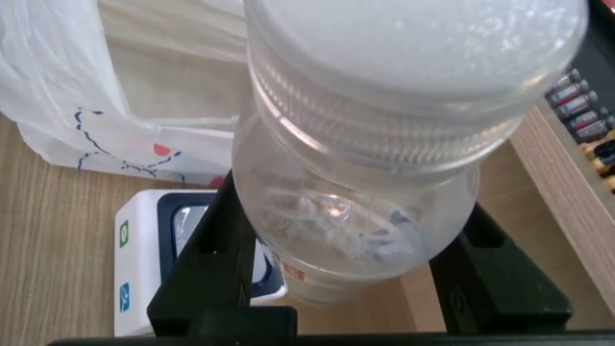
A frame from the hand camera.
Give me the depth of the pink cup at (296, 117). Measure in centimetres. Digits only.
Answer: Not visible
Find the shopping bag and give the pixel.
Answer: (58, 86)
